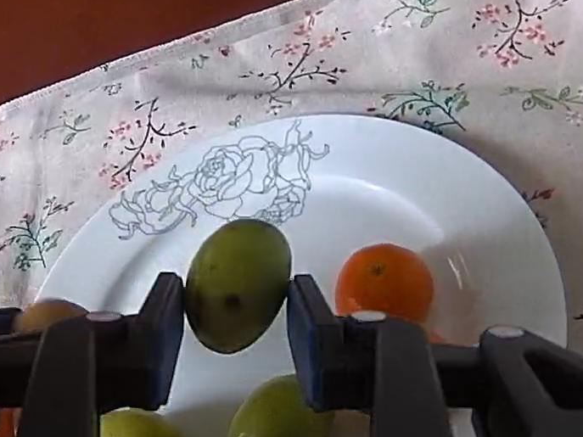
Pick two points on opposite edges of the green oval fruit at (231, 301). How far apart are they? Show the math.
Actual size ≈ 3.2 cm
Opposite edges: (219, 352), (252, 220)
Size in pixels = √((252 − 219)² + (352 − 220)²) = 136 px
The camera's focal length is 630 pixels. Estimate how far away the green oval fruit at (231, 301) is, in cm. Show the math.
Depth = focal length × actual size ÷ size in pixels = 630 × 3.2 ÷ 136 = 14.8 cm
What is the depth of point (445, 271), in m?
0.215
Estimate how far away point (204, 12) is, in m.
0.364
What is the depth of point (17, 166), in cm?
35.8
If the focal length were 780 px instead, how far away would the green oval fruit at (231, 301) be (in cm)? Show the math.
Depth = focal length × actual size ÷ size in pixels = 780 × 3.2 ÷ 136 = 18.4 cm
